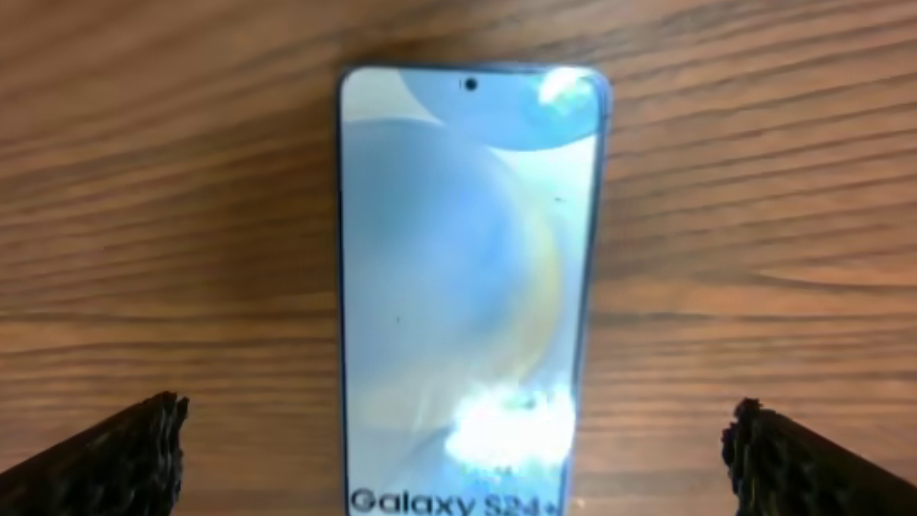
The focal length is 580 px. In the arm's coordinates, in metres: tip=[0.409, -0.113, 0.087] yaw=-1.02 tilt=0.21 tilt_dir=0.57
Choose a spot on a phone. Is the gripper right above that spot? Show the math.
Phone: pixel (471, 143)
Where the gripper would land: (461, 276)
Error right in the picture ≈ 0.003 m
Error up in the picture ≈ 0.039 m
Picture right, in the arm's axes = (cos(yaw), sin(yaw)) = (cos(-1.02), sin(-1.02)) = (0.523, -0.852)
Picture up, in the arm's axes = (-sin(yaw), cos(yaw)) = (0.852, 0.523)
Move = error right × picture right + error up × picture up = 0.003 × (0.523, -0.852) + 0.039 × (0.852, 0.523) = (0.035, 0.018) m
Goal = tip + move = (0.409, -0.113) + (0.035, 0.018) = (0.444, -0.095) m
Distance to move = √(0.035² + 0.018²) = 0.039 m
Lined up (within 0.02 m)? 0.039 ≥ 0.02, so no
